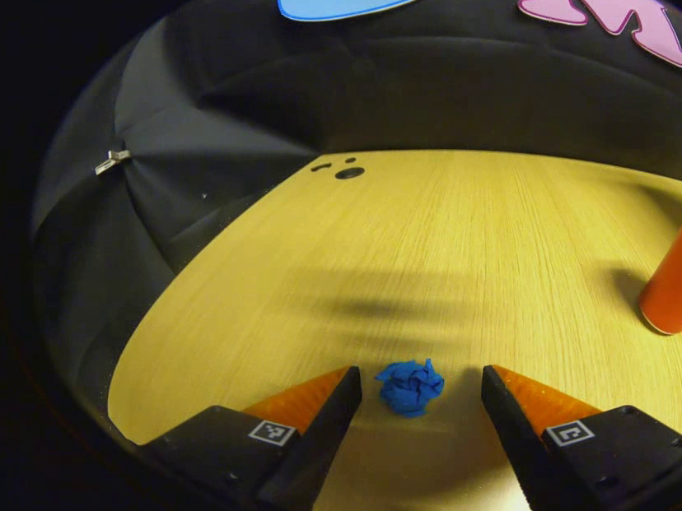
Question: Tell me the distance from the viewpoint to the point at x=386, y=89.
Answer: 0.368 m

Question: Can you tell how far the point at x=364, y=109 is from the camera?
Answer: 0.420 m

Question: depth check: the point at x=245, y=392 beyond the point at x=427, y=96?
Answer: no

Question: What's the additional depth of the point at x=580, y=118 compared with the point at x=418, y=347?
Answer: 0.088 m

Question: Looking at this photo, what's the depth of the point at x=401, y=88?
Answer: 0.358 m

Question: Between the point at x=386, y=89 and the point at x=427, y=96, how far is it?
Answer: 0.073 m

Question: how far apart the point at x=418, y=347 and the point at x=580, y=118
Answer: 0.488 m

Question: Please give distance of the point at x=245, y=392 from the point at x=364, y=109.
Answer: 0.499 m

